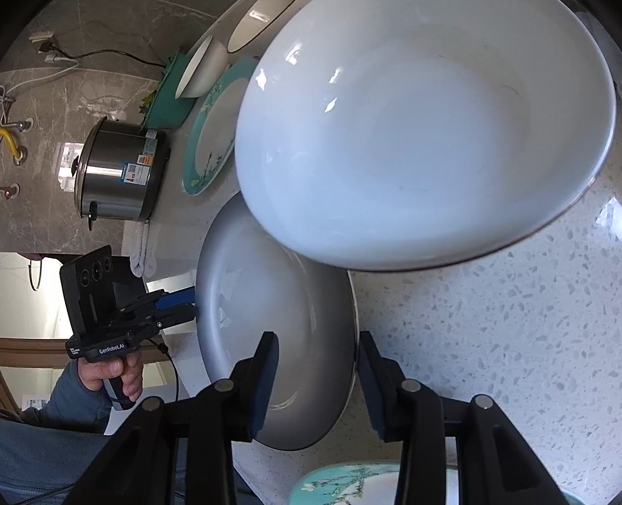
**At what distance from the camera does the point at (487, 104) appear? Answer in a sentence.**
Seen from the camera, the point at (487, 104) lies at a depth of 88 mm.

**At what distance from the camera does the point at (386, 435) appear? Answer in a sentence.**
Seen from the camera, the point at (386, 435) lies at a depth of 65 mm.

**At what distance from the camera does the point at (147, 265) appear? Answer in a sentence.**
Seen from the camera, the point at (147, 265) lies at a depth of 532 mm.

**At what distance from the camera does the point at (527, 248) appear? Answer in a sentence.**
Seen from the camera, the point at (527, 248) lies at a depth of 73 mm.

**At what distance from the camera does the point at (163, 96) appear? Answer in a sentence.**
Seen from the camera, the point at (163, 96) lies at a depth of 350 mm.

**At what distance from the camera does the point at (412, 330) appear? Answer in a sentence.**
Seen from the camera, the point at (412, 330) lies at a depth of 103 mm.

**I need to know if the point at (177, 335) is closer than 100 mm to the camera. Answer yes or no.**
no

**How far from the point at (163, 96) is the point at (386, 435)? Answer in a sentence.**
The direct distance between the point at (386, 435) and the point at (163, 96) works out to 547 mm.

